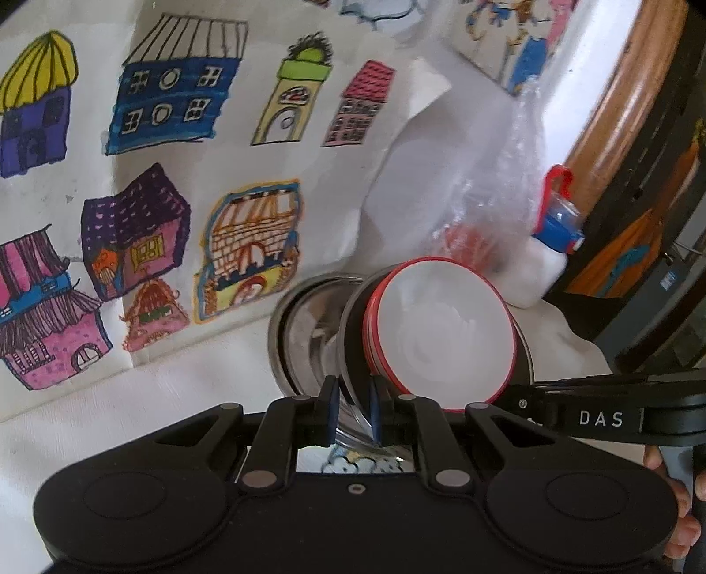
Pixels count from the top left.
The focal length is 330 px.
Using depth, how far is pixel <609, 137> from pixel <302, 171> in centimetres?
Somewhere around 45.9 centimetres.
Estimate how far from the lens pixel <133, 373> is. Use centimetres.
I'd estimate 18.6 centimetres.
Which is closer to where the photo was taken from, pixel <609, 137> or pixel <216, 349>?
Pixel <216, 349> is in front.
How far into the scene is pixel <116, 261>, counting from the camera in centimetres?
Looks like 13.4 centimetres.
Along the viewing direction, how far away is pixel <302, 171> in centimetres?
Somewhere near 19.4 centimetres.
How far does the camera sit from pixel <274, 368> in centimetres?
It's 20.4 centimetres away.
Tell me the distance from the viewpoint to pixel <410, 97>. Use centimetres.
It's about 19.4 centimetres away.
